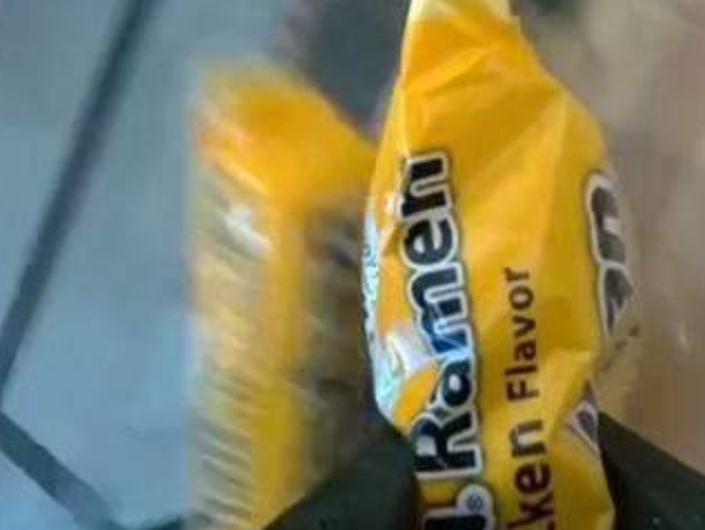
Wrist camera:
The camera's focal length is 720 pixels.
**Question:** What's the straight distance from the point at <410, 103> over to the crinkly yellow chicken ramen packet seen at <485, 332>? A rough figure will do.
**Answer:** approximately 3 cm

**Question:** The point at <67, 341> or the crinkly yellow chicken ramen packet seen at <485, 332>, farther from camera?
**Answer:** the point at <67, 341>

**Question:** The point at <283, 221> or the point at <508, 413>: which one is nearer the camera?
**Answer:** the point at <508, 413>

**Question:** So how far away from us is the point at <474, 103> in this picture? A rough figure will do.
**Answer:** approximately 9 cm

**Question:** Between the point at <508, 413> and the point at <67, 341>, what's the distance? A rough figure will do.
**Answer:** approximately 149 cm

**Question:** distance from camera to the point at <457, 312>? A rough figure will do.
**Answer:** approximately 8 cm

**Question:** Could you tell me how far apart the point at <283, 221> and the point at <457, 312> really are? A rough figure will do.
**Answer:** approximately 5 cm

